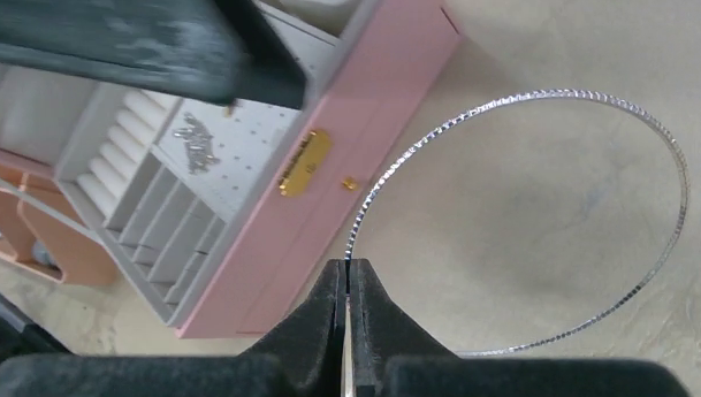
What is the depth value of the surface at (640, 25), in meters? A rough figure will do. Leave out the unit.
0.25

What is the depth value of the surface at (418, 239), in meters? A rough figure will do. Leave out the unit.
0.29

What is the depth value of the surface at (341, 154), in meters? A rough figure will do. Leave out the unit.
0.28

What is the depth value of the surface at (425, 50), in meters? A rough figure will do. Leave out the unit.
0.28

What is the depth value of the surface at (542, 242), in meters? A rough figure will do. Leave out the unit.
0.25

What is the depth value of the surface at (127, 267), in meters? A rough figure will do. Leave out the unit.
0.29

